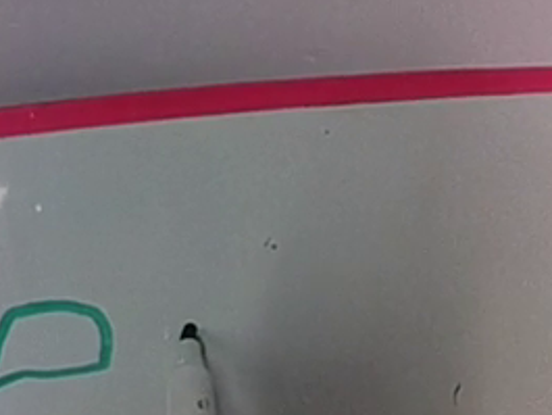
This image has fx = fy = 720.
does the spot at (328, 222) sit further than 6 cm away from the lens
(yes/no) yes
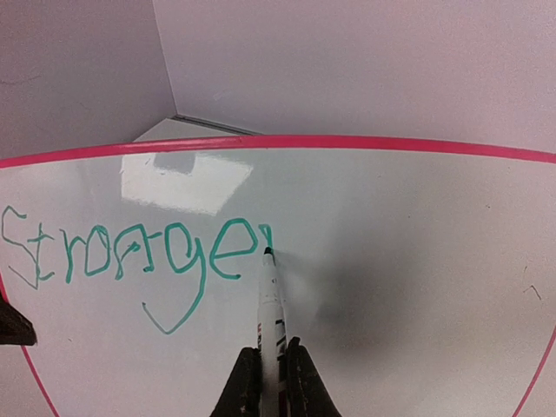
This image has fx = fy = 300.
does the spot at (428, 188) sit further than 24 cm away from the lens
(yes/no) no
